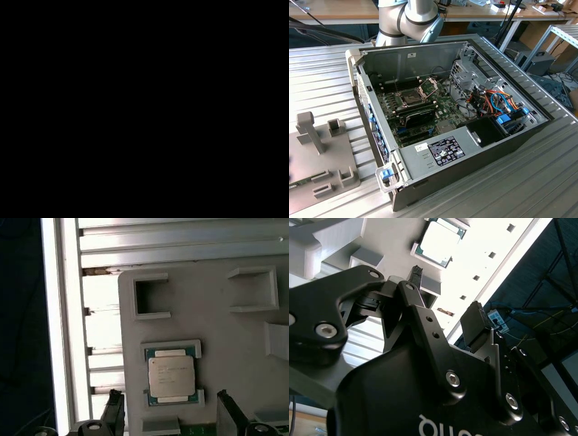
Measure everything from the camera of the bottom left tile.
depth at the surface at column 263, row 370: 29.0 cm.
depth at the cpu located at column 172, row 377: 27.7 cm.
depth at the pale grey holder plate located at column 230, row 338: 28.8 cm.
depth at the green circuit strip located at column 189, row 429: 28.5 cm.
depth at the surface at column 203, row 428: 28.5 cm.
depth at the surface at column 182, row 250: 28.9 cm.
